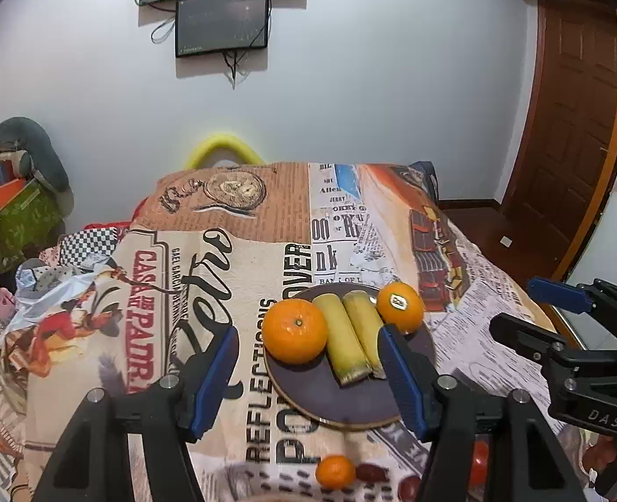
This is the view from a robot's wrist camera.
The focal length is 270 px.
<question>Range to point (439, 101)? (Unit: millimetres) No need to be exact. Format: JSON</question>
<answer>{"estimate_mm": 1291}</answer>
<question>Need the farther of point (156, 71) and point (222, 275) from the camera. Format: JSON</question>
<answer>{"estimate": "point (156, 71)"}</answer>
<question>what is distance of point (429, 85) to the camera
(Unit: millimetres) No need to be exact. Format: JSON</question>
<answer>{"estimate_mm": 1220}</answer>
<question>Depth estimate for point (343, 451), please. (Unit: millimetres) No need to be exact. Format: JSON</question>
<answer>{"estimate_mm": 201}</answer>
